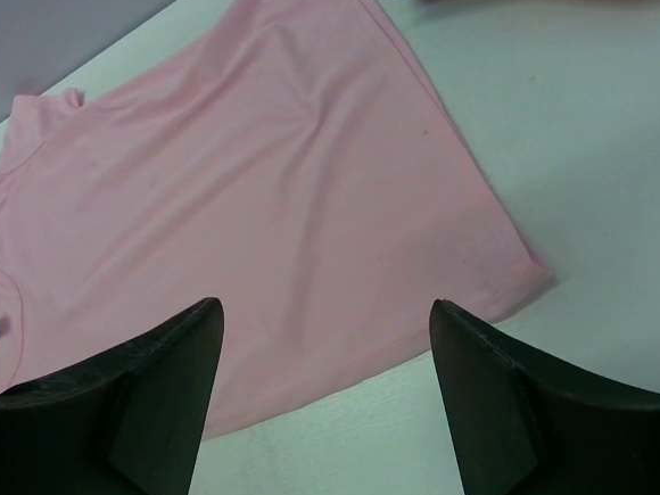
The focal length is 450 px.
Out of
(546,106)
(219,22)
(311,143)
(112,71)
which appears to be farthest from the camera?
(112,71)

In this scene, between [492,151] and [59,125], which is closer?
[492,151]

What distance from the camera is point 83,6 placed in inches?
21.54

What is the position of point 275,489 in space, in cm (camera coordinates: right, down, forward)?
(-4.1, 18.3, 33.6)

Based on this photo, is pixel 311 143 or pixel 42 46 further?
pixel 42 46

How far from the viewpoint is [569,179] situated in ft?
1.035

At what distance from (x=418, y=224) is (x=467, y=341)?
0.249 metres

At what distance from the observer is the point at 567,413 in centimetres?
6.2

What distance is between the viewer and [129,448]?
8.3 centimetres

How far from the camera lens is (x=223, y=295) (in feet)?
1.319

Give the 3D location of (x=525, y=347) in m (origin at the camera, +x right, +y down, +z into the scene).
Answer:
(0.043, 0.022, 0.098)

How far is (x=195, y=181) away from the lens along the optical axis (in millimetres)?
455

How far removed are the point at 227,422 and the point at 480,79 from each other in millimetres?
349

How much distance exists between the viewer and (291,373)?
1.169ft

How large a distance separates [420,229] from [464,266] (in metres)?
0.045

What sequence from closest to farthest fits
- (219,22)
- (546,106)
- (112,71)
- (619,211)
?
(619,211) < (546,106) < (219,22) < (112,71)

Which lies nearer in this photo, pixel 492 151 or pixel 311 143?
pixel 492 151

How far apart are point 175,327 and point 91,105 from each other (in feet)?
1.830

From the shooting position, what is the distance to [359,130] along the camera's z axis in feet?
1.298

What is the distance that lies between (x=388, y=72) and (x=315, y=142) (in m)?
0.090

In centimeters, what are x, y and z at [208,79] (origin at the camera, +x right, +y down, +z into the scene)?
(-13.4, -18.6, 49.2)

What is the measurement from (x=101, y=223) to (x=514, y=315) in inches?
16.89

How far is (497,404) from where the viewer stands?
0.288ft
